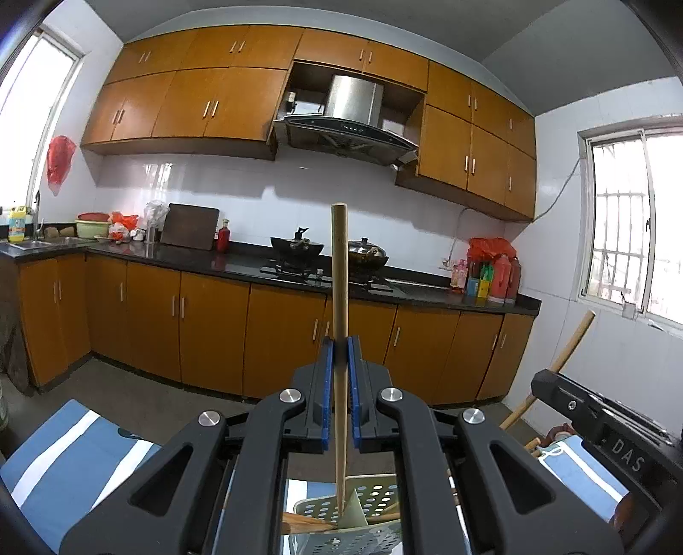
- Which is closest to the camera between the pale green perforated holder located at (376, 500) and the steel range hood located at (350, 111)?
- the pale green perforated holder
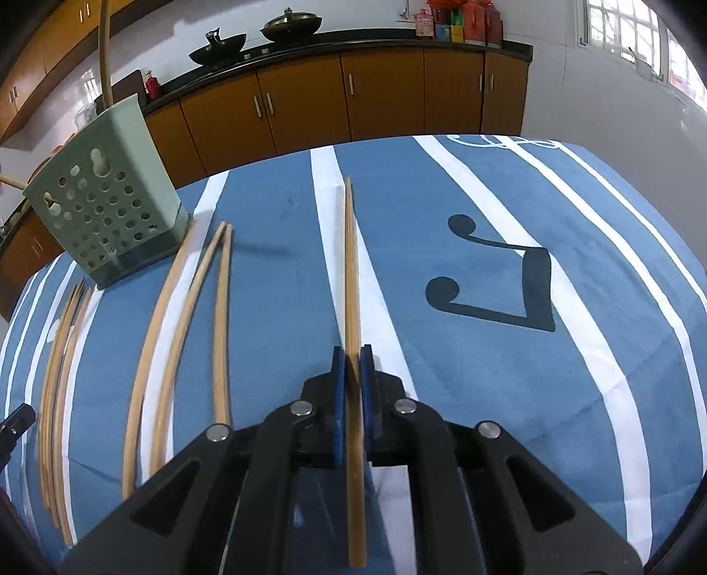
- Which is closest to the camera between the blue tablecloth located at (486, 376) and the single wooden chopstick located at (352, 283)?
- the blue tablecloth
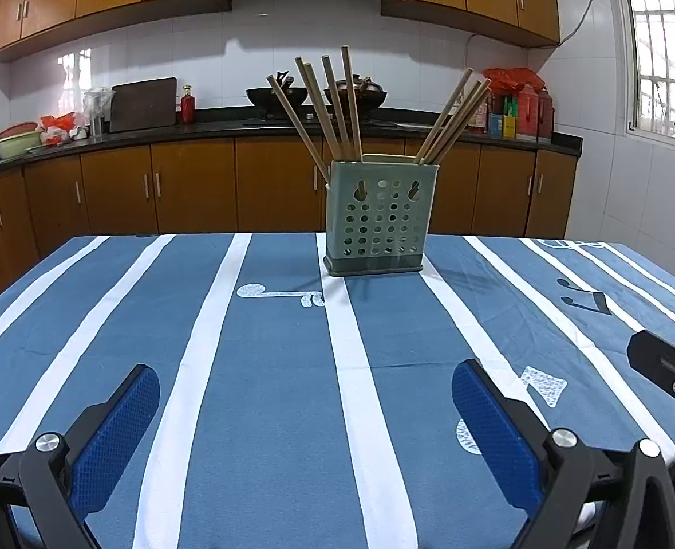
- Which is closest to the camera between the green perforated plastic utensil holder located at (379, 218) and pixel (401, 386)?
- pixel (401, 386)
